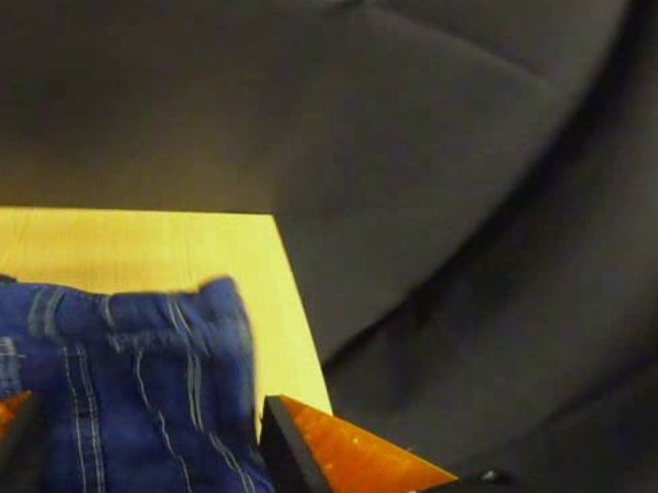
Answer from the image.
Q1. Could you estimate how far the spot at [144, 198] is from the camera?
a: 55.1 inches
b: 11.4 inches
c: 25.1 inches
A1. b

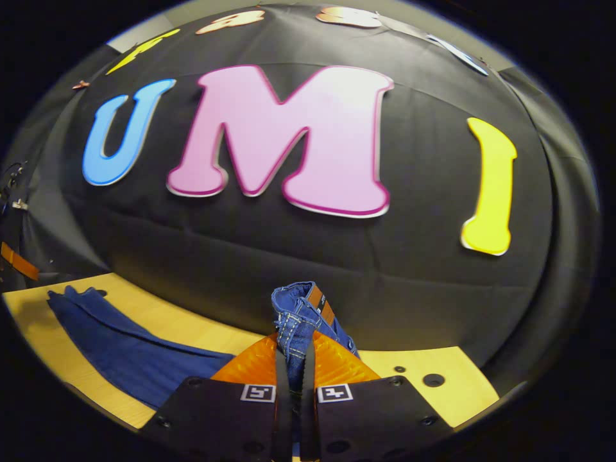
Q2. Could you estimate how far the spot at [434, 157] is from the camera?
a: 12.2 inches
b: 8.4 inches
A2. a

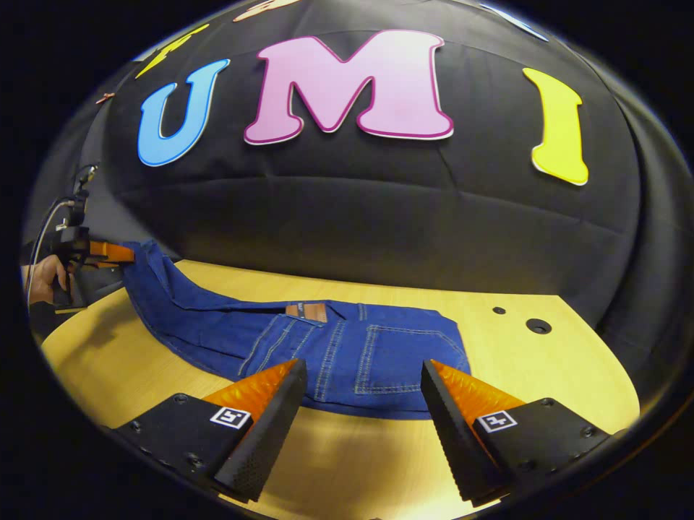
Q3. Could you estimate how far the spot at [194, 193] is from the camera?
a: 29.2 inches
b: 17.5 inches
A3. b

